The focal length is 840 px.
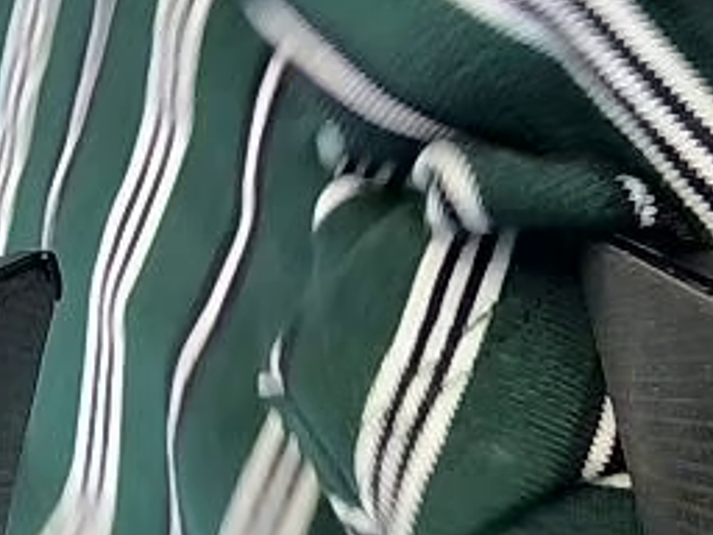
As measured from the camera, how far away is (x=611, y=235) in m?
0.093

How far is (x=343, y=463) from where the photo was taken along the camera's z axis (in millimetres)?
102

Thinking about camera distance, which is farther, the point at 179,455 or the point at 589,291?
the point at 179,455

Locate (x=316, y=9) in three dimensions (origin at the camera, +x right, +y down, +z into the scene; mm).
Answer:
(-5, -33, 108)

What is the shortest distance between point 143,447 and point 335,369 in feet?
0.178

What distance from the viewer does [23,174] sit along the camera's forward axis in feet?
0.544

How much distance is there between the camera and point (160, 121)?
144mm

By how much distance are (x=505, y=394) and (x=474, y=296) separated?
0.037 ft

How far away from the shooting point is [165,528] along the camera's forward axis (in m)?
0.137

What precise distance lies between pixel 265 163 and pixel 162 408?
0.044 m

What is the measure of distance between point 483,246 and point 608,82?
0.024 m

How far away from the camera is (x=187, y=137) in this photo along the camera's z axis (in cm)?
14.0

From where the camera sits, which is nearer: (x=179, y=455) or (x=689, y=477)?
(x=689, y=477)

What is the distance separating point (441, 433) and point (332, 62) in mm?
47

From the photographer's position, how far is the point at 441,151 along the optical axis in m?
0.099

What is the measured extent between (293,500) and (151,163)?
63 mm

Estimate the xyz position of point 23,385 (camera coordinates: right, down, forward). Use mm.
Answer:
(-36, 13, 89)

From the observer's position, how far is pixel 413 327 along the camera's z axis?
10.1 centimetres

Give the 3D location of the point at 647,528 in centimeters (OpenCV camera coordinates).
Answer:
(2.8, 2.5, 8.7)

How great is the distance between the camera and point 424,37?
0.103 metres
